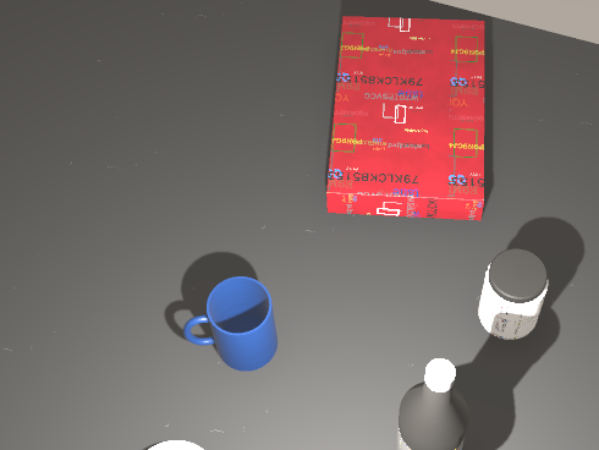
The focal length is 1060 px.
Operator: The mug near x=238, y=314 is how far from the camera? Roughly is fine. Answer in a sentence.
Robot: Looking through the camera, the mug near x=238, y=314 is about 144 centimetres away.
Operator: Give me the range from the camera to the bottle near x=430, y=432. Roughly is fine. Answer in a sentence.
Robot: From the lens, the bottle near x=430, y=432 is about 114 centimetres away.
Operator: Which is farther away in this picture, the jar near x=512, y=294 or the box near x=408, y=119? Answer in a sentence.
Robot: Between the jar near x=512, y=294 and the box near x=408, y=119, the one lying at greater depth is the box.
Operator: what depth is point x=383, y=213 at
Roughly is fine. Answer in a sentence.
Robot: From where the picture was taken, point x=383, y=213 is about 151 centimetres away.
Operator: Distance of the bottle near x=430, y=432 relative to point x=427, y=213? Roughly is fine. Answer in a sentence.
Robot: The segment joining point x=427, y=213 and the bottle near x=430, y=432 has a length of 44 centimetres.
